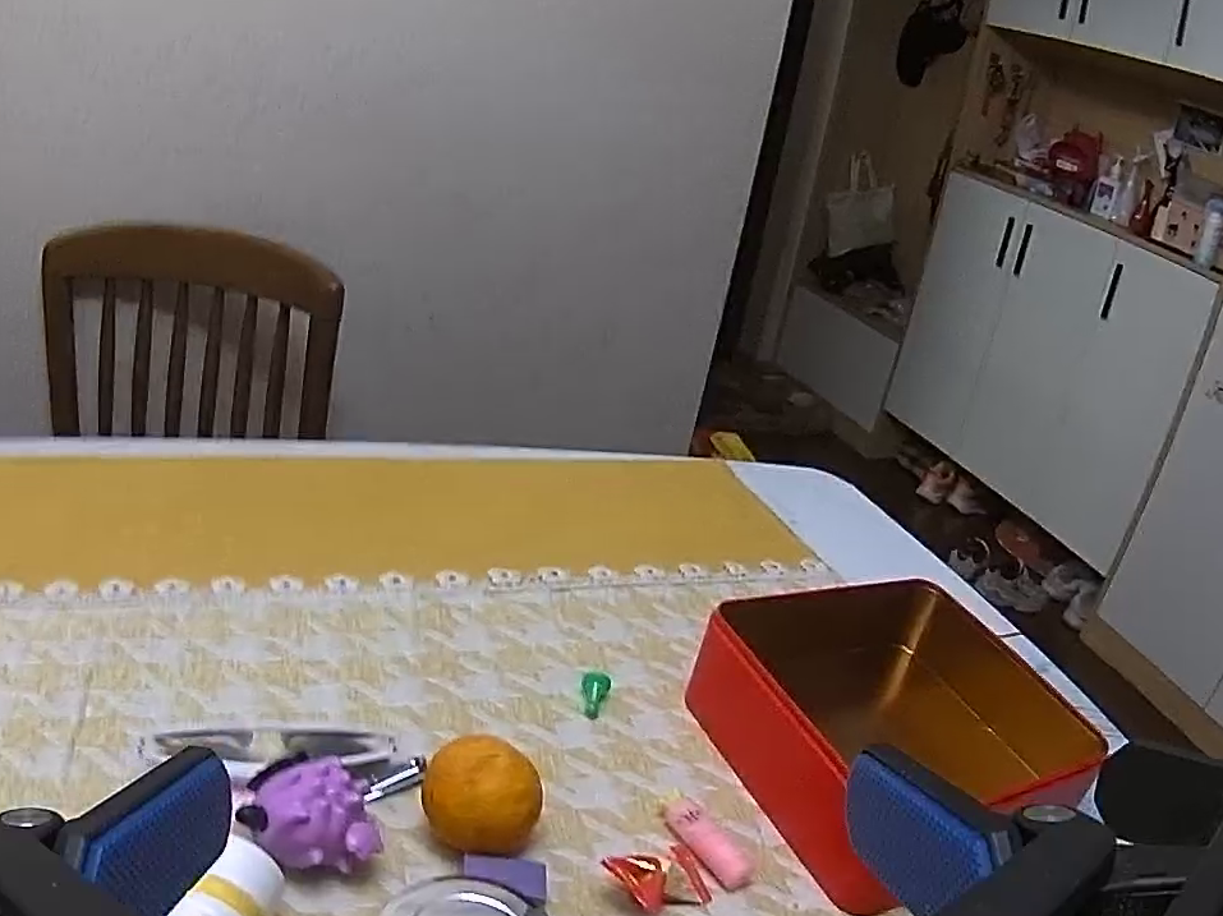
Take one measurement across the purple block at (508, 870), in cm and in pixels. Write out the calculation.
Physical size ≈ 3.7 cm
Opposite edges: (470, 854), (547, 887)
Size in pixels = √((547 − 470)² + (887 − 854)²) = 84 px
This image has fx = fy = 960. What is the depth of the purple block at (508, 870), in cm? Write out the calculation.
Depth = focal length × physical size / size in pixels = 960 × 3.7 / 84 = 42.3 cm
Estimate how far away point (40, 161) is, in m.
1.109
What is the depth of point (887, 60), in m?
2.924
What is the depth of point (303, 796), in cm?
37.8
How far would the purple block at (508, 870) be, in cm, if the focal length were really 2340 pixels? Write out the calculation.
Depth = focal length × physical size / size in pixels = 2340 × 3.7 / 84 = 103.1 cm
